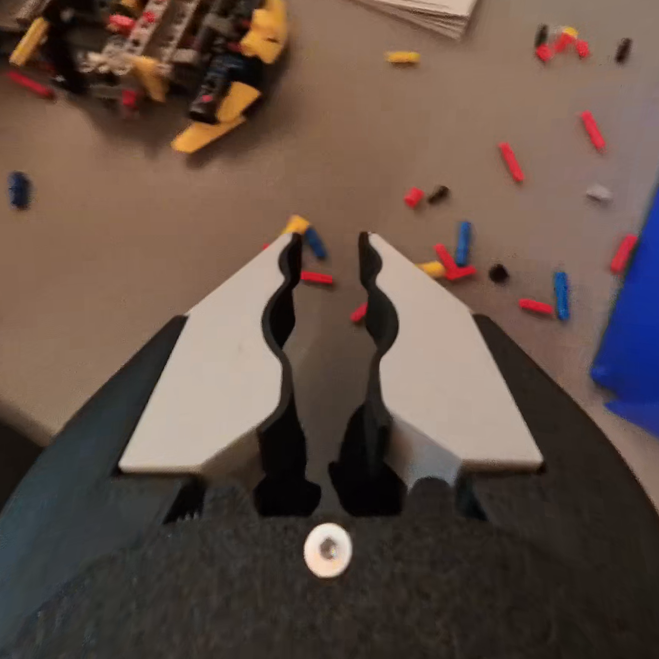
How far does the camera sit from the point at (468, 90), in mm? 214 millimeters
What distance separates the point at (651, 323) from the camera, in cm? 16 centimeters
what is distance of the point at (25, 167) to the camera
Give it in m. 0.19 meters
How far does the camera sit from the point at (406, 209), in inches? 8 inches
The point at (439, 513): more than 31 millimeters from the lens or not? yes
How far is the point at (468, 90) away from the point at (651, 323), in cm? 16 centimeters
